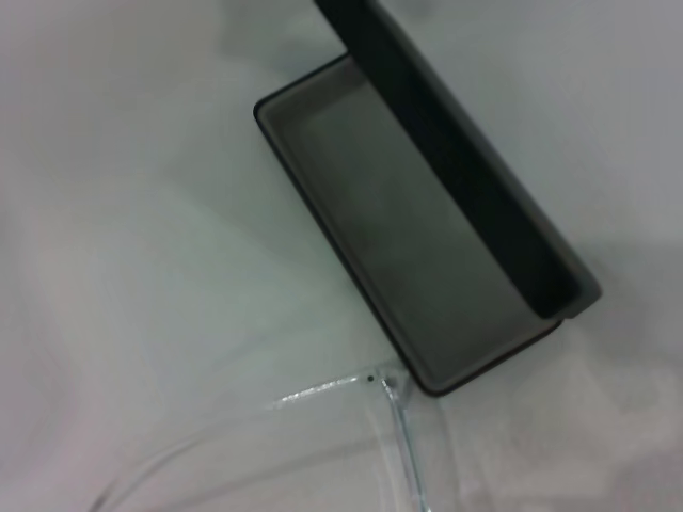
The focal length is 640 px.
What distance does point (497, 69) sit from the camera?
350mm

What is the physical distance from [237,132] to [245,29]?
75 millimetres

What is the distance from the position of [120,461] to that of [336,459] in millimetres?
95

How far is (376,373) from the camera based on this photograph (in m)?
0.293

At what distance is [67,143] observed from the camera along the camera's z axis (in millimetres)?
338

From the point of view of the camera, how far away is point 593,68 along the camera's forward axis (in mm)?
352

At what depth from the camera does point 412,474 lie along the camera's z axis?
0.918ft

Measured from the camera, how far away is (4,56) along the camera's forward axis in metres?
0.380

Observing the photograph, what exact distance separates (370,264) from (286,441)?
0.091 metres

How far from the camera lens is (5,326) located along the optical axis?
30.9 cm

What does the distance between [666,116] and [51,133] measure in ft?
1.052

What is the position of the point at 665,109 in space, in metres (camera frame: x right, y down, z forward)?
(0.166, -0.078, 0.342)

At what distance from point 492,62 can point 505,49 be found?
0.012 metres

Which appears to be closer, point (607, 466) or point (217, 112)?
point (607, 466)

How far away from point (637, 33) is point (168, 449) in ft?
1.064

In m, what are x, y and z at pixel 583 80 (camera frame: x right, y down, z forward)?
(0.125, -0.095, 0.349)

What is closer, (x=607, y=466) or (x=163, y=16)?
(x=607, y=466)

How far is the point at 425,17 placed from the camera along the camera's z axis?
1.207ft

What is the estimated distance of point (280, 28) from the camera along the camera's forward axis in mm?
372

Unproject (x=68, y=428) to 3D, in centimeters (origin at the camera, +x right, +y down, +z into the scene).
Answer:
(-12.5, 7.6, 29.1)

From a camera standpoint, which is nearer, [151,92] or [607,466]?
[607,466]
